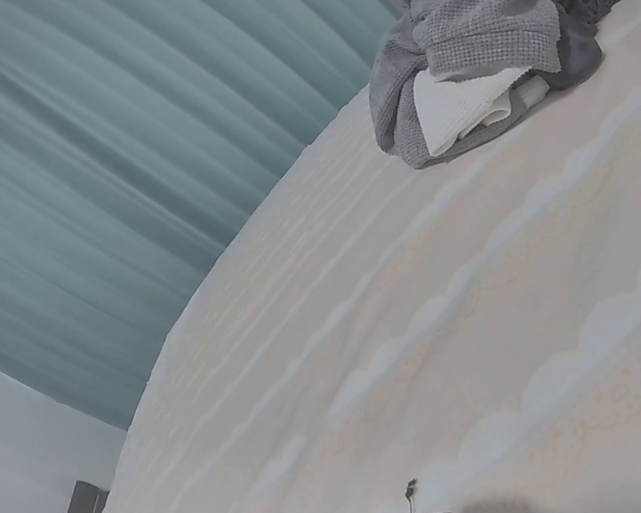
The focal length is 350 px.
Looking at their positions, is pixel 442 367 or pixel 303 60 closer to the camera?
pixel 442 367

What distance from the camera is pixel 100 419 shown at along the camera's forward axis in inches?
84.56

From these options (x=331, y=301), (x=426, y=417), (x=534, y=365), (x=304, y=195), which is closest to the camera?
(x=534, y=365)

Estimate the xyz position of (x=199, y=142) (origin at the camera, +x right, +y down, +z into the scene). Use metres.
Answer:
(-0.500, -0.475, 1.475)

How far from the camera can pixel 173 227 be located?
5.345 feet

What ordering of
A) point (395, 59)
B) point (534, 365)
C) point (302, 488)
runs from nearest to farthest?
point (534, 365)
point (302, 488)
point (395, 59)

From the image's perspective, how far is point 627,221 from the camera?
0.103 metres

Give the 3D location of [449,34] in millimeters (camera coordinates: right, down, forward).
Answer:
(71, -142, 200)

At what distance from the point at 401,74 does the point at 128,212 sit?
1587 mm

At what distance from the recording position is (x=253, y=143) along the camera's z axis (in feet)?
4.868

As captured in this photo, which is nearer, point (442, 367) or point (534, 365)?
point (534, 365)

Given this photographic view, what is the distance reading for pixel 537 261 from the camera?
0.129 meters

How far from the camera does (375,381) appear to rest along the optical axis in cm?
16.8

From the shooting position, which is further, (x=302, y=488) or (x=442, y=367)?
(x=302, y=488)

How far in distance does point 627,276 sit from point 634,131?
0.089 meters

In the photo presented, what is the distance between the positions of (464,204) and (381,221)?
93mm

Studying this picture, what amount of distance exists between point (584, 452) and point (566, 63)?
23.1cm

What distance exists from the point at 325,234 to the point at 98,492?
2494 millimetres

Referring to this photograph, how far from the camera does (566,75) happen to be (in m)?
0.188

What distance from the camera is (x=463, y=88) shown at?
0.217m

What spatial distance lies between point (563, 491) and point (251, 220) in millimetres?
1160

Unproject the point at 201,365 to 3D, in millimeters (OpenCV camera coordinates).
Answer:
(-197, 166, 547)

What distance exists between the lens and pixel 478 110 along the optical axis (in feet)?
0.695
